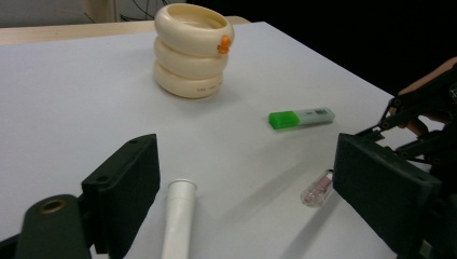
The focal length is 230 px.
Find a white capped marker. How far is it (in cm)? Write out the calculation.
Location: (178, 221)
Edge pixels: (166, 218), (192, 221)
Size in the image = √((192 - 166)² + (221 - 218)²) = 26 px
True size ≈ 2.1 cm
Distance = focal length · true size / size in the image = 230 · 2.1 / 26 = 18.6 cm
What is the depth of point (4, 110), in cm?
24.1
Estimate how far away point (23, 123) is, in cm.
23.5
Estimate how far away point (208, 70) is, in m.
0.30
